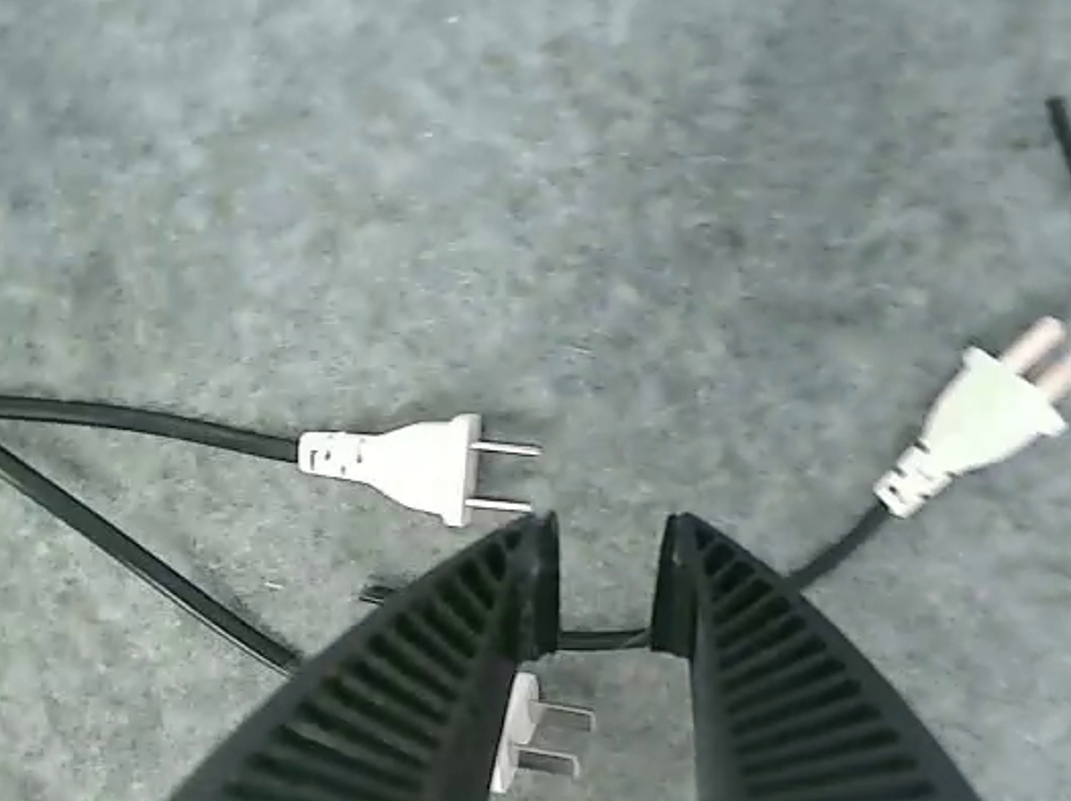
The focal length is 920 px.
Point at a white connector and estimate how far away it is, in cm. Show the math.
Location: (990, 412)
Endpoints: (961, 372), (1007, 456)
Span in the image = sqrt((1007 - 961)^2 + (456 - 372)^2) = 96 px
Actual span ≈ 2.0 cm
Depth = focal length * actual span / span in the image = 920 * 2.0 / 96 = 19.2 cm
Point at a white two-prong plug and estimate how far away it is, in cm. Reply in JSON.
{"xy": [527, 712], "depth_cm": 21.1}
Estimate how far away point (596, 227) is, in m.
0.21
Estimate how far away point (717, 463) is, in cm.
21.0
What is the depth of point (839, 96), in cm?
20.4
